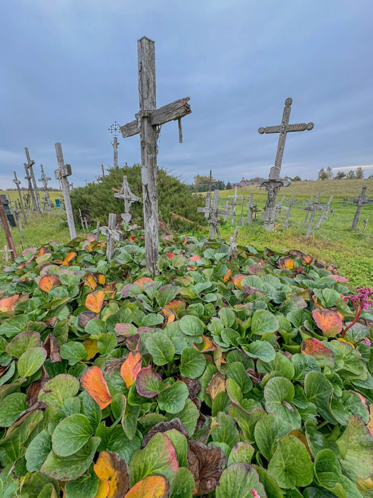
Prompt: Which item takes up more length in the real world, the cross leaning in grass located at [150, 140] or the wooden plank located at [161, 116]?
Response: The cross leaning in grass.

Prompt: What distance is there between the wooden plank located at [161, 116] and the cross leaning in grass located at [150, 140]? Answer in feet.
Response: Approximately 0.6 feet.

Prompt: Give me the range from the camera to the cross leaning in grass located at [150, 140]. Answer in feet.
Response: Approximately 5.9 feet.

